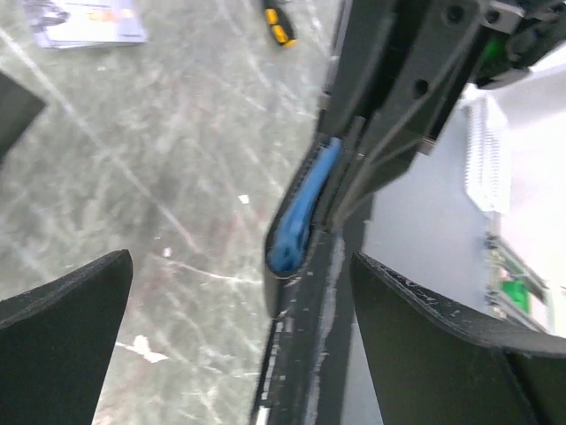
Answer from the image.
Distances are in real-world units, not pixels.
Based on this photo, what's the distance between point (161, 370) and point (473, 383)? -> About 29.5 centimetres.
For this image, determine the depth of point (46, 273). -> It's 26.5 centimetres away.
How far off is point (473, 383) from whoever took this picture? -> The camera is 6.8 centimetres from point (473, 383).
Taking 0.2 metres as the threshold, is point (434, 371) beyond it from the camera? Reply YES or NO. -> NO.
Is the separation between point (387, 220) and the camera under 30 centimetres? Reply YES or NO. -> NO.
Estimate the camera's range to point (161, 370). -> I'd say 31.0 centimetres.
